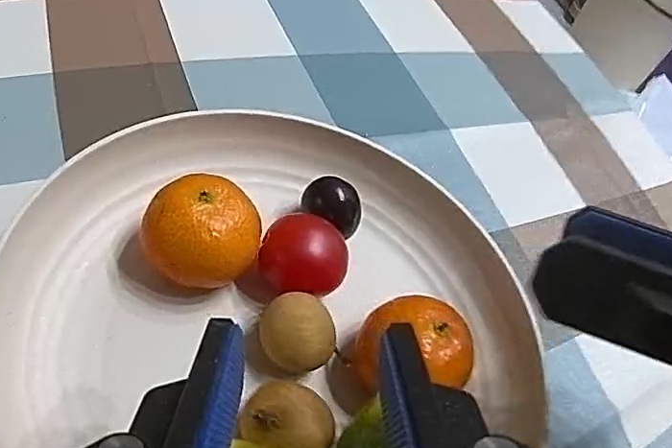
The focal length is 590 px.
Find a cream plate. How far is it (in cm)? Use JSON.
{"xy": [42, 343], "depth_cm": 17.4}
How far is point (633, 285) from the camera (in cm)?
11.0
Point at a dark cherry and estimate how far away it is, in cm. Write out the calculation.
Pixel: (332, 201)
Edge pixels: (307, 186), (360, 220)
Size in pixels = sqrt((360 - 307)^2 + (220 - 186)^2) = 63 px
Actual size ≈ 2.5 cm
Depth = focal length * actual size / size in pixels = 590 * 2.5 / 63 = 23.4 cm
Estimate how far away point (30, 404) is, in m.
0.158
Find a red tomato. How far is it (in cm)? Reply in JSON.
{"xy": [303, 254], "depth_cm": 20.3}
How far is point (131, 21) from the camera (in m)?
0.298
